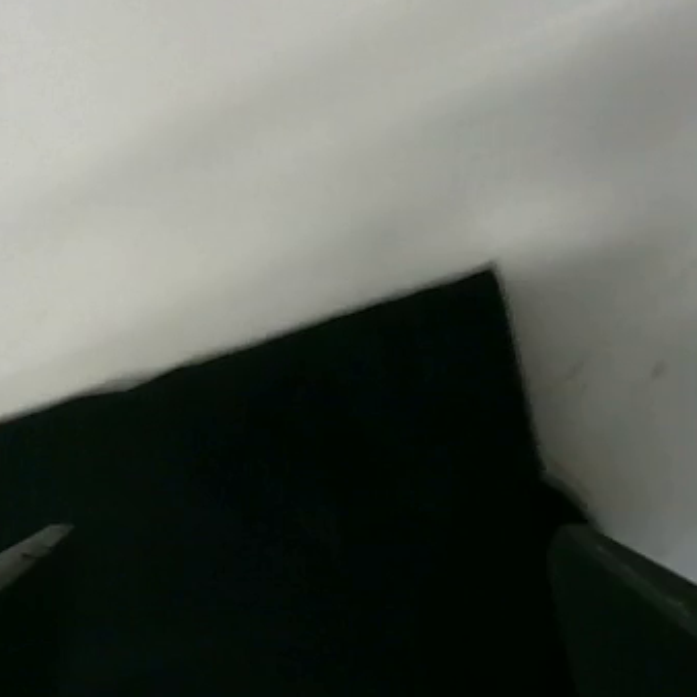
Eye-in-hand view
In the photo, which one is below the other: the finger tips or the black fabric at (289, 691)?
the black fabric at (289, 691)

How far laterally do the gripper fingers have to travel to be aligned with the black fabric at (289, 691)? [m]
0.007 meters left

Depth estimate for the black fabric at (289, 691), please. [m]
~0.217 meters

